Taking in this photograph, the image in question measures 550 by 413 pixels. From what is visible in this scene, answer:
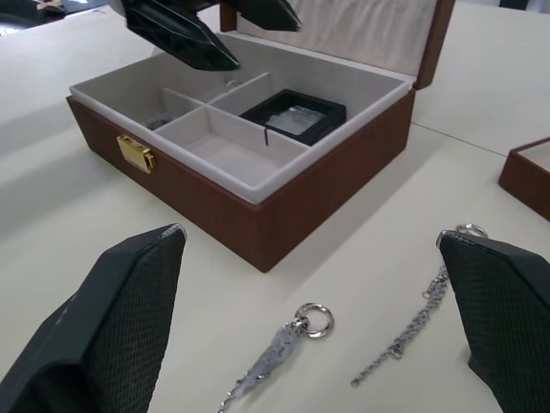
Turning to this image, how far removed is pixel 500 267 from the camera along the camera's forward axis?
0.249 feet

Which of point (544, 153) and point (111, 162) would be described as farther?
point (111, 162)

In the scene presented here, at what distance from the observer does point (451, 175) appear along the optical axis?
27.9 centimetres

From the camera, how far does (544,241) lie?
224 mm

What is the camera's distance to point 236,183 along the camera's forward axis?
0.652ft

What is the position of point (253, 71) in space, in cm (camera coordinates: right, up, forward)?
(-2.1, 13.6, 37.9)

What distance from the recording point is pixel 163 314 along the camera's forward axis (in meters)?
0.084

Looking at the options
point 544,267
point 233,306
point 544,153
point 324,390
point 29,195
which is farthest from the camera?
point 29,195

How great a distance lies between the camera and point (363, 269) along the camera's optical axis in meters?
0.219

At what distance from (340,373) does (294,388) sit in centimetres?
2.3

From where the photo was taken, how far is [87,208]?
0.281 metres

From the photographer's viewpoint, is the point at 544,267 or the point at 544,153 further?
the point at 544,153

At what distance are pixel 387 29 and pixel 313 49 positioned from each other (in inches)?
2.98

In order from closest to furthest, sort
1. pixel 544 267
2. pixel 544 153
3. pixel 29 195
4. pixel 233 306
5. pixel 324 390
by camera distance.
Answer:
pixel 544 267 < pixel 324 390 < pixel 233 306 < pixel 544 153 < pixel 29 195

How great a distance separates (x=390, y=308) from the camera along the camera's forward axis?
7.78 inches

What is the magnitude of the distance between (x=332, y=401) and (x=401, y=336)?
4.7cm

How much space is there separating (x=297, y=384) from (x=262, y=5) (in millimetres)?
252

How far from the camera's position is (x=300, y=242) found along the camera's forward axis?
0.239 m

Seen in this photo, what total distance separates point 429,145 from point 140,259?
0.291 m

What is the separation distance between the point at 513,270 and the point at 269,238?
0.146 metres

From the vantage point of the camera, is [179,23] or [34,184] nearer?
[179,23]

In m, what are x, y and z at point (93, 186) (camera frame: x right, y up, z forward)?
(-0.145, 0.016, 0.301)

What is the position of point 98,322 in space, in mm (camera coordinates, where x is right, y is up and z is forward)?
(-28, -18, 59)
